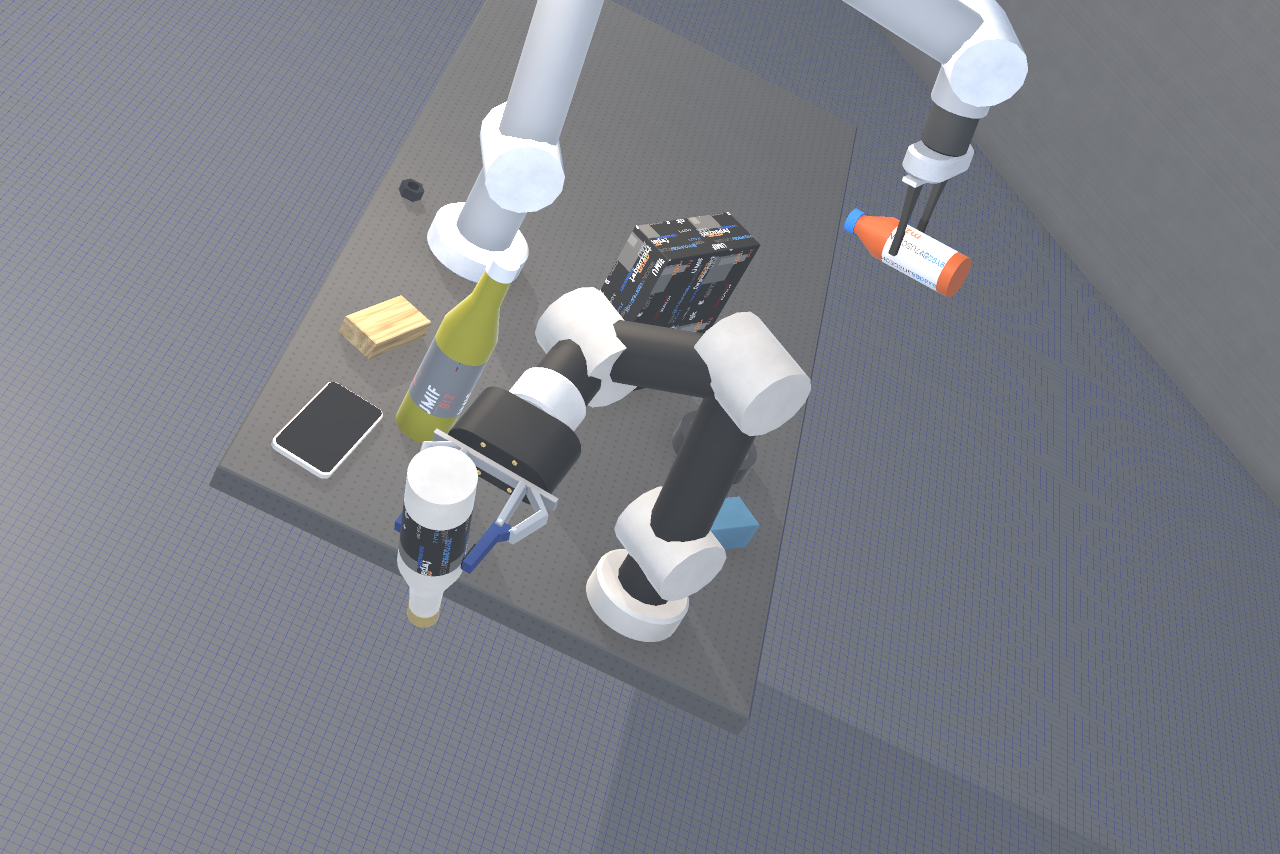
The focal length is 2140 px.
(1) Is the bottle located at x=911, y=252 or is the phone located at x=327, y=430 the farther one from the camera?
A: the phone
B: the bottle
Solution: B
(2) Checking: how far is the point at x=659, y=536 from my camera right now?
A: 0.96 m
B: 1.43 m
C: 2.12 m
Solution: C
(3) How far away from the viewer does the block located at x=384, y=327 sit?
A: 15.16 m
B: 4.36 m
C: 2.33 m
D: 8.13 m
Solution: C
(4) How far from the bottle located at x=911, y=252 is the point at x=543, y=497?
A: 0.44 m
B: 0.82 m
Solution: B
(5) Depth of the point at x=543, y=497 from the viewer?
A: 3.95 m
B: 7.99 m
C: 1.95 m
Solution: C
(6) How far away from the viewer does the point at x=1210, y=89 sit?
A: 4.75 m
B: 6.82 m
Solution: A
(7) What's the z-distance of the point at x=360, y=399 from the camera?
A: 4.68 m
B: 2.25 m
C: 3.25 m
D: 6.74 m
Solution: B
